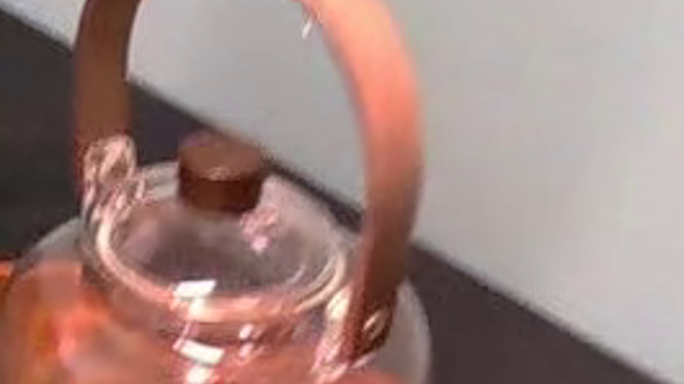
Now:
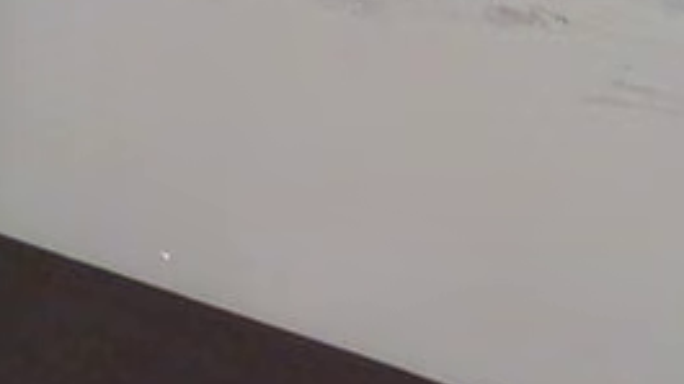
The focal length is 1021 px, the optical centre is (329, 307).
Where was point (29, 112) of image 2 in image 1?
[653, 210]
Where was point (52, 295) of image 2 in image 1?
out of view
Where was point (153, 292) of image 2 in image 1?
out of view
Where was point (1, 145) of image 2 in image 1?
[604, 238]
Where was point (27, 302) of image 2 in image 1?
out of view
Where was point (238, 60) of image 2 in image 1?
out of view
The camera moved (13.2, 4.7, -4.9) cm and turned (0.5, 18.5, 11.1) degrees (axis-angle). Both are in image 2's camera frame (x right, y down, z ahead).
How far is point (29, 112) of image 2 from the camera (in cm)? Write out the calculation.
Same point in image 1: (653, 210)
Lens distortion: small
Corrected for the turn = (653, 210) rotated by (-0.5, -18.5, -11.1) degrees = (292, 196)
Shift in x = 292 - 29 = 263 px
Pixels from centre = 292 - 329 = -37 px
Depth = (focal length * move right - pixels from centre * move ahead) / shift = (1021 * 13.2 - (-37) * (-4.9)) / 263 = (13477.2 - 181.3) / 263 = 13295.9 / 263 = 50.6 cm
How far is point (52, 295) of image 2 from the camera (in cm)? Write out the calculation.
Same point in image 1: out of view, so can't triangulate
Depth by eye ≈ 48.3 cm
